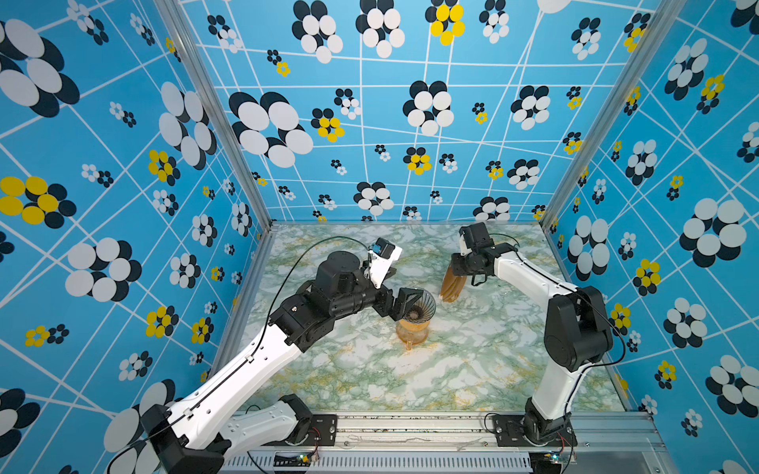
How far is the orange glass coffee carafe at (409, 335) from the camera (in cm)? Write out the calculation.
Actual span ≈ 9.1 cm
Endpoints: (395, 331), (423, 339)
Span in the image = √((423 - 395)² + (339 - 331)²) = 29 px
Focal length ≈ 290 px
Depth = focal length × actual span / span in the image = 290 × 9.1 / 29 = 91.0 cm
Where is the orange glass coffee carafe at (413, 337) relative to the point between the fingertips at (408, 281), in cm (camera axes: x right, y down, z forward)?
3.3, 20.4, 25.1
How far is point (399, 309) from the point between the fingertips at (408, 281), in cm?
10.4
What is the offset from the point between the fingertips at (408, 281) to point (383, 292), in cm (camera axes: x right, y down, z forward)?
-5.5, 1.2, -9.1
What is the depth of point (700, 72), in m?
0.65
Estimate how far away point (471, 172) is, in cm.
108.7
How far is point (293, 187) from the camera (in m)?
1.14
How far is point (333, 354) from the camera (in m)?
0.88
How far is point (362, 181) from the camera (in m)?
1.12
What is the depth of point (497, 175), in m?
1.10
